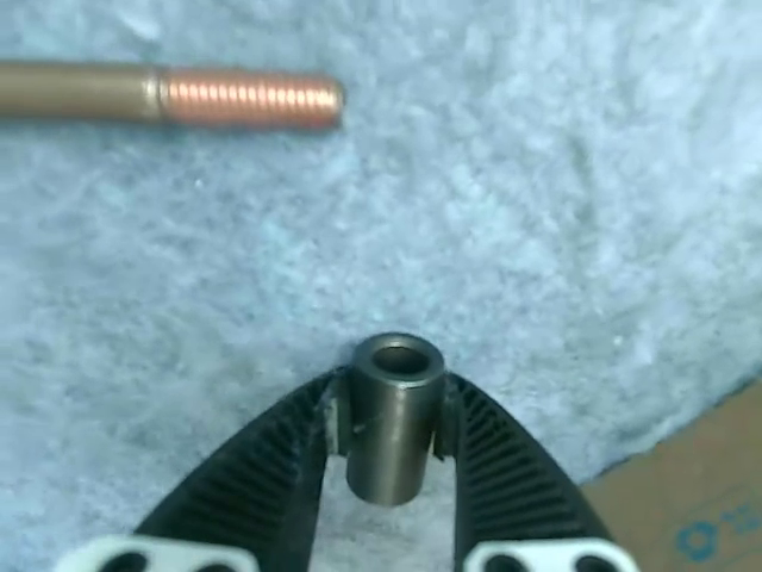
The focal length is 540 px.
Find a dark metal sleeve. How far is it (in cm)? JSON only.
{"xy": [391, 411], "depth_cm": 10.3}
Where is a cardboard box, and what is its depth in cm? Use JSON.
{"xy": [691, 507], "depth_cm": 10.6}
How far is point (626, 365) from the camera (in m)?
0.110
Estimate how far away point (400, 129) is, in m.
0.091
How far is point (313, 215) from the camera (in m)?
0.099
